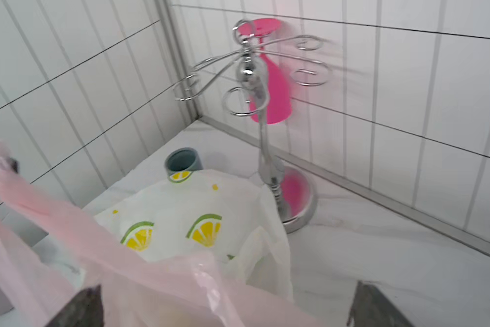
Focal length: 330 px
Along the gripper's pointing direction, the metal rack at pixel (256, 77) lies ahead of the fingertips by 0.399 m.
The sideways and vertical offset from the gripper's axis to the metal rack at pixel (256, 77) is 0.041 m to the right and 0.081 m down.
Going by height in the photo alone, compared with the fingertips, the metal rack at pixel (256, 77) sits higher.
